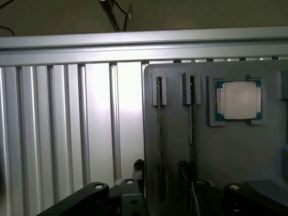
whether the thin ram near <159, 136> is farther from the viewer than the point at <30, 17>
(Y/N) N.
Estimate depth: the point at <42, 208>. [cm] 22.7
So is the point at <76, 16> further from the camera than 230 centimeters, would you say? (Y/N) N.
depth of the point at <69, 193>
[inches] 8.9
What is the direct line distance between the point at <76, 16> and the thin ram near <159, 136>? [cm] 113.0
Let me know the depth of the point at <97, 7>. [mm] 1086
